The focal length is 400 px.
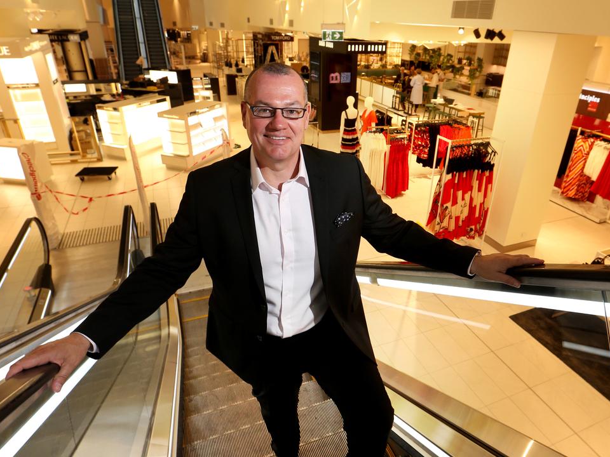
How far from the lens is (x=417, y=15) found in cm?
598

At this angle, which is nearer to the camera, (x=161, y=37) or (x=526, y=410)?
(x=526, y=410)

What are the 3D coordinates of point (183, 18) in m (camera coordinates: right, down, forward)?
(-8.58, -15.13, 29.91)

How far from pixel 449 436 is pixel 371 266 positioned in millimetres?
1004

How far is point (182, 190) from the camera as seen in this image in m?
9.39

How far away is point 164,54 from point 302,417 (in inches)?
945

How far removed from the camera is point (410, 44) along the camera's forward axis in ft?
65.5

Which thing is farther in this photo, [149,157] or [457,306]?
[149,157]

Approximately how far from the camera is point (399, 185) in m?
8.34

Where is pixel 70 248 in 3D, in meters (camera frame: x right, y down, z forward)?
(-3.89, 0.34, 7.15)

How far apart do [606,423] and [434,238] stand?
2.71 ft

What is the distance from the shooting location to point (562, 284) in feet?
3.90

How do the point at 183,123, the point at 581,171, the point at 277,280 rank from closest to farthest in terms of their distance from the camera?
1. the point at 277,280
2. the point at 581,171
3. the point at 183,123

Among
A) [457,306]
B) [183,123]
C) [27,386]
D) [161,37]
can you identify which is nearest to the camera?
[27,386]

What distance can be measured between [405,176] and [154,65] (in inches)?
758

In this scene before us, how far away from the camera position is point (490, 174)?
606cm

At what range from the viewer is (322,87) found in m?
12.8

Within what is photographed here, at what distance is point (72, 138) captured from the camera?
11714 mm

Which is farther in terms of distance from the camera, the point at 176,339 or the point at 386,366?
the point at 176,339

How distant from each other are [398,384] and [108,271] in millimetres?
5472

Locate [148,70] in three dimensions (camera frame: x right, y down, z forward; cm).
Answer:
(-686, -699, 1857)

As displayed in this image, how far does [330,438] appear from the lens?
92.8 inches

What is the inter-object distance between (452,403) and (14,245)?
5.20m
